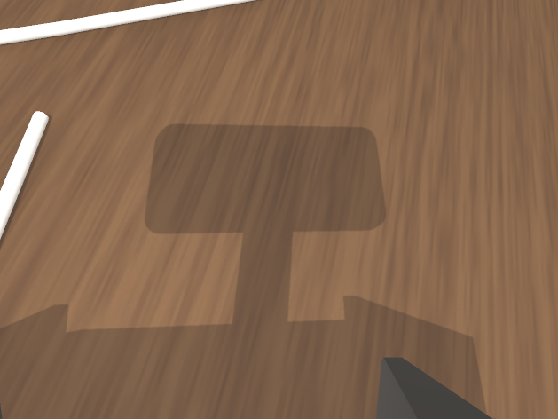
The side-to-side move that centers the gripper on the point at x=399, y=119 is 7.0 cm to the right.
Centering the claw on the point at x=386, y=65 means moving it 6.9 cm to the right and 6.3 cm up.
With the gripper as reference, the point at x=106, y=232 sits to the left.
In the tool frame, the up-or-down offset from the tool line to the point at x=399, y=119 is 4.3 cm up.
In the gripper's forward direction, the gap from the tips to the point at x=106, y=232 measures 5.5 cm.
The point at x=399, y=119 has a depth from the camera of 18.5 cm.
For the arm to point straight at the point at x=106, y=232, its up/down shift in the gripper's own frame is 1.5 cm up.
